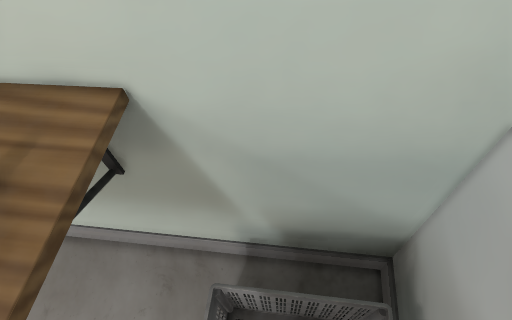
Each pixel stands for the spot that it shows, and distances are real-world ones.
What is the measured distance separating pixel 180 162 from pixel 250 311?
0.615 metres

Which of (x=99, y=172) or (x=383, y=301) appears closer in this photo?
(x=99, y=172)

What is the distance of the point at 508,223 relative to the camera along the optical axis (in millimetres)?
493

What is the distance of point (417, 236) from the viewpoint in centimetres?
84.6

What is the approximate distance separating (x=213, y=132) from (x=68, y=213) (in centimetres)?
27.7

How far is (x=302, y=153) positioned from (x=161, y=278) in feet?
2.620

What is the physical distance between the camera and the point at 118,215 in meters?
1.044

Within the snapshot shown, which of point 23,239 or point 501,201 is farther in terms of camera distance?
point 501,201

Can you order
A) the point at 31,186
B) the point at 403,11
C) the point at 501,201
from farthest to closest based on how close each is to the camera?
1. the point at 501,201
2. the point at 31,186
3. the point at 403,11

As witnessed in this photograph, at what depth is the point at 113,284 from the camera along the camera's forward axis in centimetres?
114.8

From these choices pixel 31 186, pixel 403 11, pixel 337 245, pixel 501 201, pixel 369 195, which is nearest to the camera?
pixel 403 11

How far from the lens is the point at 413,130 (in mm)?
537

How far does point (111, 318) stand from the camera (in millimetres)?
1086

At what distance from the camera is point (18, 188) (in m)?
0.438

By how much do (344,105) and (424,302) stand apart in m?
0.568

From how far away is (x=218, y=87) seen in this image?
0.512 m

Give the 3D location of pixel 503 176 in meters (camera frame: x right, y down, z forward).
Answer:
(0.392, 0.026, 0.513)

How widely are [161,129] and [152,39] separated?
208 millimetres

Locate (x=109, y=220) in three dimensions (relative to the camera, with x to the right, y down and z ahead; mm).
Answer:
(-496, 205, 1095)

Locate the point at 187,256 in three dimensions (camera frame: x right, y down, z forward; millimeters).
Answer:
(-251, 354, 1187)

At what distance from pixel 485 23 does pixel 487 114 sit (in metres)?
0.167

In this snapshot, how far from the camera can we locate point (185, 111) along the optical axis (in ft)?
1.874

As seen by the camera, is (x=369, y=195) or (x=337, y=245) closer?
(x=369, y=195)
